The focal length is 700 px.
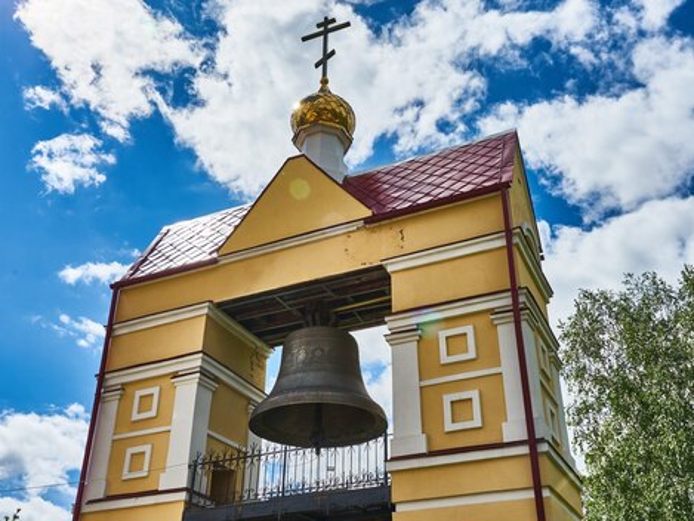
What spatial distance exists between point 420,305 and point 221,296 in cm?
292

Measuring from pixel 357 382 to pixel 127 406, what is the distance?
335 cm

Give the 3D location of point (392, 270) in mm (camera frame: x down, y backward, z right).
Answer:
(119, -8588, 567)

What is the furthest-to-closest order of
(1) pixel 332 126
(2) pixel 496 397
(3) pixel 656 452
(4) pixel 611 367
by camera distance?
(4) pixel 611 367
(3) pixel 656 452
(1) pixel 332 126
(2) pixel 496 397

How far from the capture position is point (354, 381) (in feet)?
27.2

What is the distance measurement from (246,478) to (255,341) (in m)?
1.99

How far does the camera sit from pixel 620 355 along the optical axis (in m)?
18.5

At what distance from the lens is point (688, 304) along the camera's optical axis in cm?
1767

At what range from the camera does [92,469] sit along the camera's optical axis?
363 inches

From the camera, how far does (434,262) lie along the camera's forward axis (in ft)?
27.6

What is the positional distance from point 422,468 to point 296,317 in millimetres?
3431

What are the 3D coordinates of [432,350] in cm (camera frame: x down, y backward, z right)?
(103, -797, 99)

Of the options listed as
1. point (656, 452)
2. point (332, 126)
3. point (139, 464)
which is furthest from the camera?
point (656, 452)

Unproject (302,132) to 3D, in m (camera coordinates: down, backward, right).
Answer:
(-2.18, -11.90, -0.75)

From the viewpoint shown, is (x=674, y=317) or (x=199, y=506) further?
(x=674, y=317)

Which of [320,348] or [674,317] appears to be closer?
[320,348]

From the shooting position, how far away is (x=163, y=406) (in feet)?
30.2

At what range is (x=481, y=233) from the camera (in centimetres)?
828

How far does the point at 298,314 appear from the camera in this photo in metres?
9.92

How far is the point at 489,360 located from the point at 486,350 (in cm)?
13

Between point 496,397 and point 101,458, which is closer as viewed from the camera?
point 496,397

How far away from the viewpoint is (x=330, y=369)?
8166mm

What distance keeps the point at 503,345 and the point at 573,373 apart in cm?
1227
